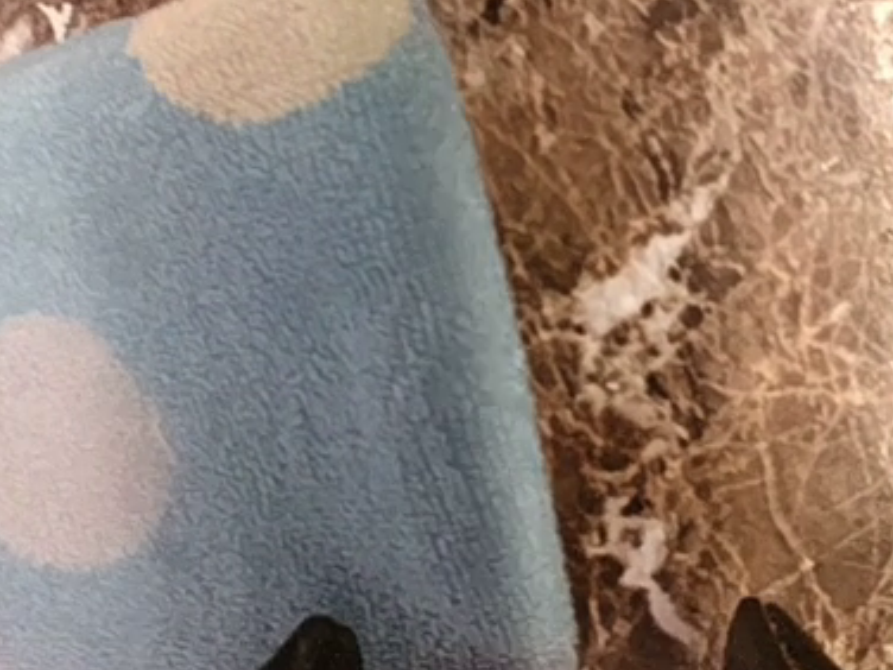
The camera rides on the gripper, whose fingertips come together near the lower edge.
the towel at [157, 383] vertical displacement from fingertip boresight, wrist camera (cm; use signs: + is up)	+2.0
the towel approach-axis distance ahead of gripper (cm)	2.9
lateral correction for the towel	left
